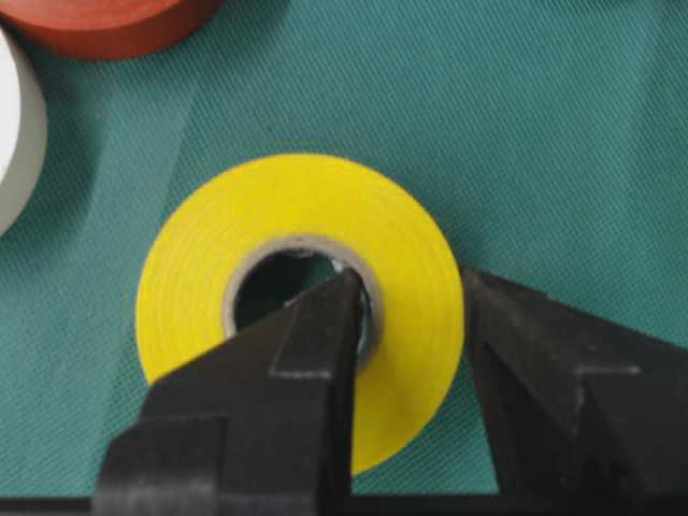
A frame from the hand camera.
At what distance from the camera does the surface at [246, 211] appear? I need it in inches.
About 6.1 inches
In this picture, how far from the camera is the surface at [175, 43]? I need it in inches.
About 7.1 inches
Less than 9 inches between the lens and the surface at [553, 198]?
Yes
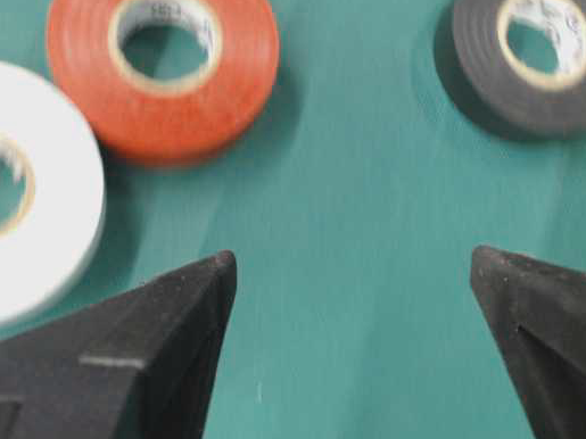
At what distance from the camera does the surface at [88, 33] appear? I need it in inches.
About 9.3 inches
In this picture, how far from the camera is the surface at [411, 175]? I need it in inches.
About 10.5 inches
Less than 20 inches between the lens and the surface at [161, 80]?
Yes
